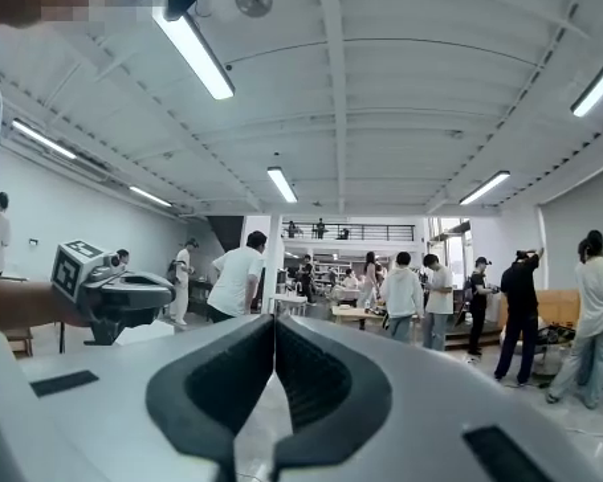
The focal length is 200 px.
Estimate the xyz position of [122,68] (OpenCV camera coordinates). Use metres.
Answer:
(-1.643, -1.587, 0.991)

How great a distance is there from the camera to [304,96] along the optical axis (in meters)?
1.59

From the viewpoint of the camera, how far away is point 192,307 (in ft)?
14.68

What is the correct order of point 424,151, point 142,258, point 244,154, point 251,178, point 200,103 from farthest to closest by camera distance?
point 142,258 → point 251,178 → point 244,154 → point 424,151 → point 200,103

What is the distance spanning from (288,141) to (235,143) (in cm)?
74.1

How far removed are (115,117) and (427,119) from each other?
3.74 meters

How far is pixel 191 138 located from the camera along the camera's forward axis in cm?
218.4

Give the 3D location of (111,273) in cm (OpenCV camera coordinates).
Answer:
(-29.3, 6.0, 23.3)

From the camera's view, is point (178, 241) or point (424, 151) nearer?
point (424, 151)

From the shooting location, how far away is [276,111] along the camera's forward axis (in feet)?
5.94

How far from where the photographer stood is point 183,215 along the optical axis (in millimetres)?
4584

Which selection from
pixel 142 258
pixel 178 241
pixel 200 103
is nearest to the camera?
pixel 200 103

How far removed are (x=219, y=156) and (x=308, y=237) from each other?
11.722 ft

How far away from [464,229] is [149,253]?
861.9 centimetres

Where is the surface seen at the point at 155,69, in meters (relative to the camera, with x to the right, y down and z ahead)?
(-1.299, -1.542, 1.119)

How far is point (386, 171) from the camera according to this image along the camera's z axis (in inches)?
114.93

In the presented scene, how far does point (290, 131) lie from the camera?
214.6cm

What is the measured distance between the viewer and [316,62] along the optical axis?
4.029 feet

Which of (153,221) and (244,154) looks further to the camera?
(153,221)

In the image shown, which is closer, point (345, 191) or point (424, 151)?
point (424, 151)

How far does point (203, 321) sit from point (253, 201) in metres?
2.93

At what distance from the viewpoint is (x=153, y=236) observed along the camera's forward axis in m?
4.38

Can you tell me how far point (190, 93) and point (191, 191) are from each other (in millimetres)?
3158
